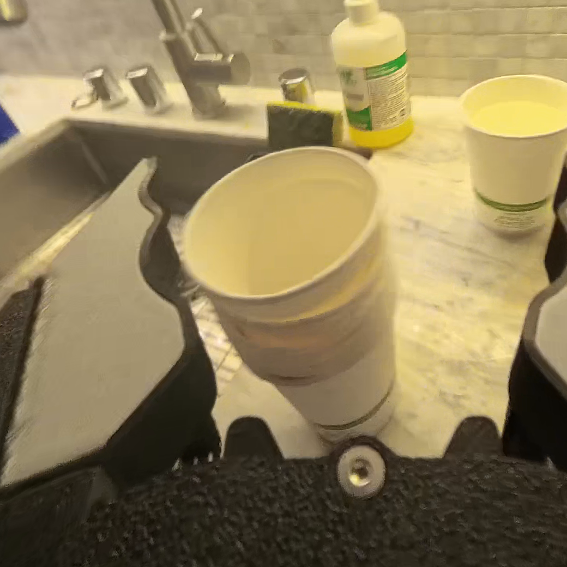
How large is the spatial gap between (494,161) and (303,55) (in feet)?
1.25

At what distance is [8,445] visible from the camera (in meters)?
0.07

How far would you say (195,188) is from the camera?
740 mm

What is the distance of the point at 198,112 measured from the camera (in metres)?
0.62

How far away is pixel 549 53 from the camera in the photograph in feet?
1.28

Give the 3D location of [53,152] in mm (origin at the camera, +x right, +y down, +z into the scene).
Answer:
(-372, -229, 780)

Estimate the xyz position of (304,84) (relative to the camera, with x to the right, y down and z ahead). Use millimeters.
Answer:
(25, -250, 511)

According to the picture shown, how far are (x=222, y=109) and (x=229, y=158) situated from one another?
0.245 ft

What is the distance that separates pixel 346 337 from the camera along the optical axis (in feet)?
0.61

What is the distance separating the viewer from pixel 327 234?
228mm

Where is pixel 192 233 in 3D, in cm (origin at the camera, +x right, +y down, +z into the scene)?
(-3.7, -2.4, 19.5)

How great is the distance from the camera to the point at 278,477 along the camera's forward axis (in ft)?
0.19

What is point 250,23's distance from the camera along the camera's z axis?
0.56 m

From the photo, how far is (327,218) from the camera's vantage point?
22.4 cm
